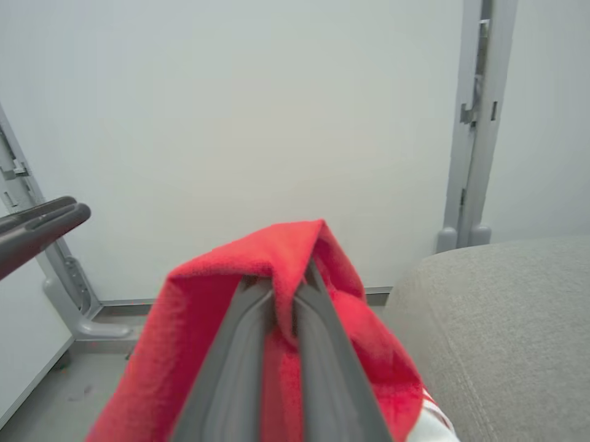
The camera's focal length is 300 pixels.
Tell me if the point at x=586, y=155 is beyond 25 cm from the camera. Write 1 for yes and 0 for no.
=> 1
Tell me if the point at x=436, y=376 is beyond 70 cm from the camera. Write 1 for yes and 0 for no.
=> 0
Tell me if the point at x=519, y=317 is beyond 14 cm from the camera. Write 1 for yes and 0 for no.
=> 1
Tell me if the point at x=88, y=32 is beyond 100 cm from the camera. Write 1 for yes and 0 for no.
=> 0
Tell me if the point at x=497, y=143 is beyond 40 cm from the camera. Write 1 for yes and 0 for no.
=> 1
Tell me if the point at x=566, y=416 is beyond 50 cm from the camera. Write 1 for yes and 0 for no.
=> 0
